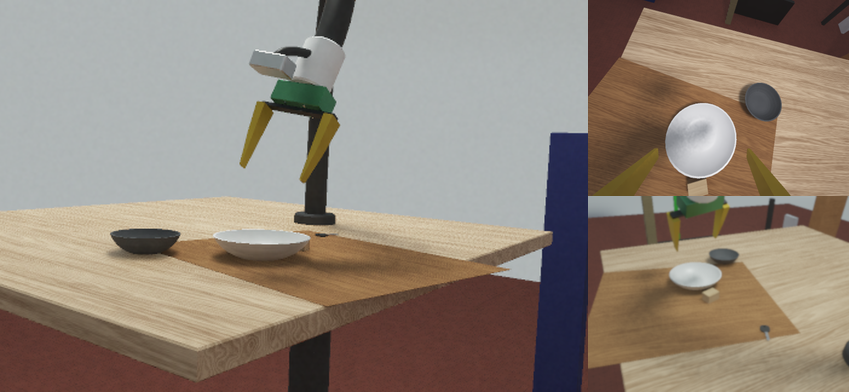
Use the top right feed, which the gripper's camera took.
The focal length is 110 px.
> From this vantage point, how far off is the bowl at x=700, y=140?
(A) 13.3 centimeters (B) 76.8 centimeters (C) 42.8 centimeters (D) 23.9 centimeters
D
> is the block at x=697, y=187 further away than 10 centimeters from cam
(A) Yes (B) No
A
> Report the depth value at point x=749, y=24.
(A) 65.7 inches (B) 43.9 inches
A
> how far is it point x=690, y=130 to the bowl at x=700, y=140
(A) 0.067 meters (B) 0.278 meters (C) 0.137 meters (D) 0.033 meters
D
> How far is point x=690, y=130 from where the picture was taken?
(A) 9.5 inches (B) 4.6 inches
A
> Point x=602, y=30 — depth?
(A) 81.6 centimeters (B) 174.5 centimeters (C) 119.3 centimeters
C
